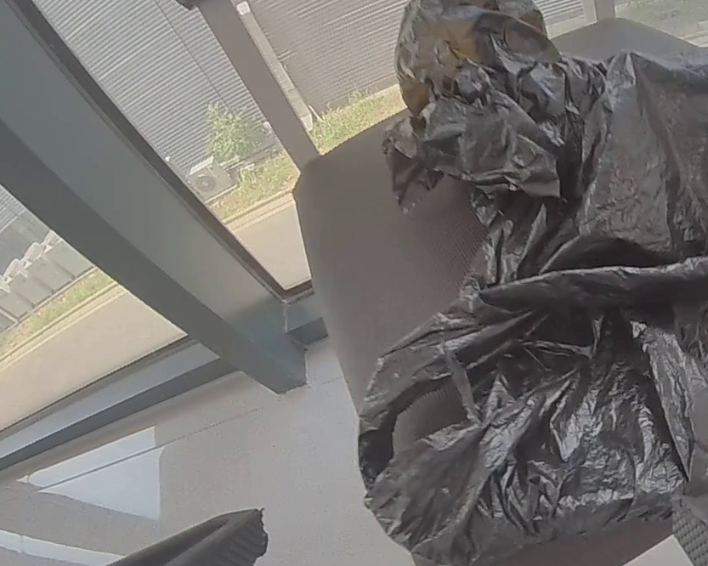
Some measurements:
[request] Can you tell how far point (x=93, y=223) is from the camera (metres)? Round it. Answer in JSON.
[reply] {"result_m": 0.46}
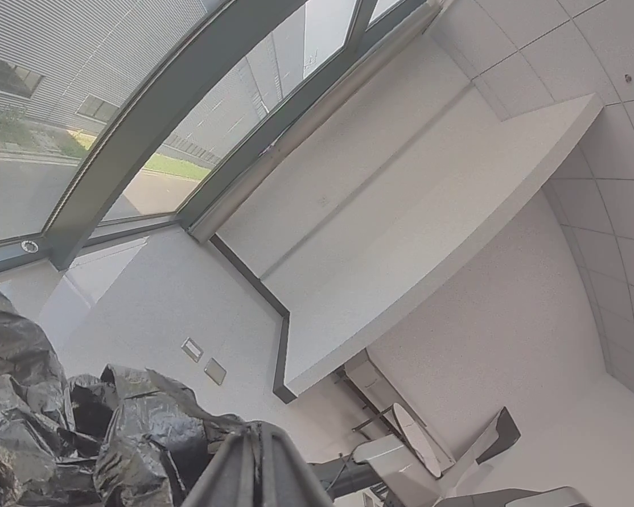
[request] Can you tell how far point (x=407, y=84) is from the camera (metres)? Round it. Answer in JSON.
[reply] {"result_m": 2.60}
